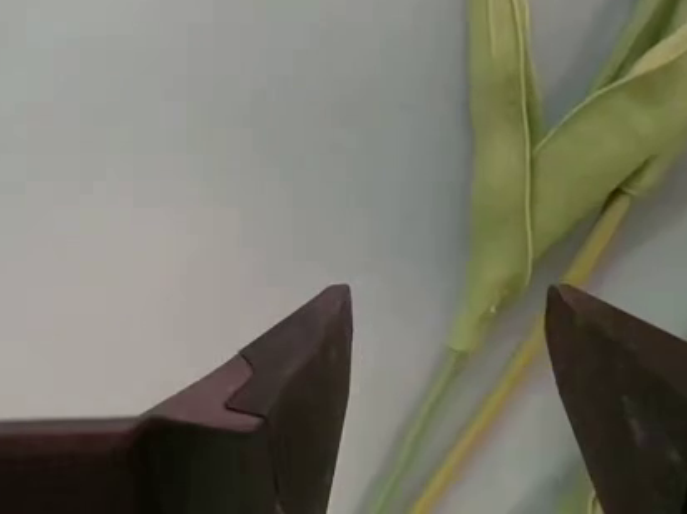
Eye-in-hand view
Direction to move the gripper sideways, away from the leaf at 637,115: left.
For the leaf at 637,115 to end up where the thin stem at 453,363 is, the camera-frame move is 0.037 m to the left, 0.060 m down and 0.027 m forward.
